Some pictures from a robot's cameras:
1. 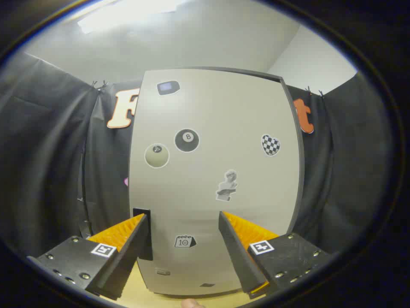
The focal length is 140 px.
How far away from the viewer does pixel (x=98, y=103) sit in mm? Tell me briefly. 717 millimeters.
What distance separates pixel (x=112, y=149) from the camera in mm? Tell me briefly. Looks like 678 millimeters.
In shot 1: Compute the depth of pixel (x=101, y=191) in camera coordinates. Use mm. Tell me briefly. Looks like 636 millimeters.
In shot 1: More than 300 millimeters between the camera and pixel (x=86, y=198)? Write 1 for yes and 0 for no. 1
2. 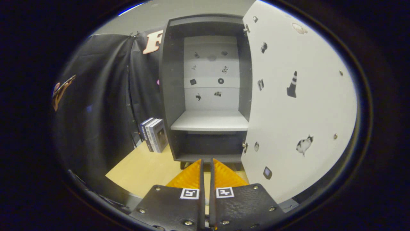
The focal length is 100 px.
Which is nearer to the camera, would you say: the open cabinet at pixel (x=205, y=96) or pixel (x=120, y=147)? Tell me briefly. The open cabinet at pixel (x=205, y=96), it seems.
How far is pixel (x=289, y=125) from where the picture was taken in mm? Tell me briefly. Depth: 154 millimeters.
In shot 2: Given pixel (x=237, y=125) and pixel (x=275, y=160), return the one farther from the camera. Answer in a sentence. Pixel (x=237, y=125) is further away.
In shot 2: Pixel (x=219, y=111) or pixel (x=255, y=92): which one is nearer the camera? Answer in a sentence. Pixel (x=255, y=92) is closest.
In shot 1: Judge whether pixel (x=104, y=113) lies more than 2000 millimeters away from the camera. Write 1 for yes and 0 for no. 0
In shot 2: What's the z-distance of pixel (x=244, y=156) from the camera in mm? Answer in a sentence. The depth is 396 millimeters.
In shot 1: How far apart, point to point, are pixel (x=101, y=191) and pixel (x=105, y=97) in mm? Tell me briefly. Estimated: 734 millimeters.
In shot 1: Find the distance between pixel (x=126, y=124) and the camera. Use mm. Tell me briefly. Depth: 698 millimeters.
